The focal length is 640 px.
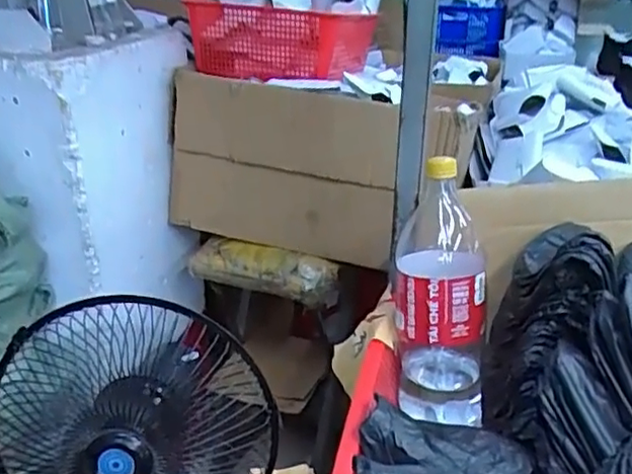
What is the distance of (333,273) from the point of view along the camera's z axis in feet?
4.250

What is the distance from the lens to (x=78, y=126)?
114.9 centimetres

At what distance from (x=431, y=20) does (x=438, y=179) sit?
0.642 ft

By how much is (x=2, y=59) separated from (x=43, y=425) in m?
0.749

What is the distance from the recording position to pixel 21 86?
1037 mm

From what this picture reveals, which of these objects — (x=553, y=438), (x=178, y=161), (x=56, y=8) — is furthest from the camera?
(x=178, y=161)

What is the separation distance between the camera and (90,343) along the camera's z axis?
482 millimetres

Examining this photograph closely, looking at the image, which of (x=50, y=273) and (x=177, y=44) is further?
(x=177, y=44)

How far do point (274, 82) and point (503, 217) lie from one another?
0.732 m

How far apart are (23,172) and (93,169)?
0.150m

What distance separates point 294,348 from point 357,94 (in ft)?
2.413

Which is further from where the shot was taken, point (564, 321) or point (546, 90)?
point (546, 90)

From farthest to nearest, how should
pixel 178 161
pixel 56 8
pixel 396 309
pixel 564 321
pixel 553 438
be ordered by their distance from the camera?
pixel 178 161
pixel 56 8
pixel 396 309
pixel 564 321
pixel 553 438

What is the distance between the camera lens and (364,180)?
1254 millimetres

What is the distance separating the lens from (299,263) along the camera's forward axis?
1300 mm

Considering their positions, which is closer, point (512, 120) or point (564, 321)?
point (564, 321)

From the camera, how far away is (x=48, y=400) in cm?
49.9

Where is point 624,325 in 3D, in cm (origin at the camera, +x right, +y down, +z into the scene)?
(23.5, 6.7, 48.3)

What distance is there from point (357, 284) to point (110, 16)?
735 millimetres

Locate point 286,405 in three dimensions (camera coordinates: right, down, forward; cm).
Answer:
(-6.7, 37.8, 142.5)

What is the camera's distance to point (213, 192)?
4.466 feet

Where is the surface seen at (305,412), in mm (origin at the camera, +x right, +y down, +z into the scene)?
(-23, 388, 1402)

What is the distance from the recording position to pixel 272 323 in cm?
184.3
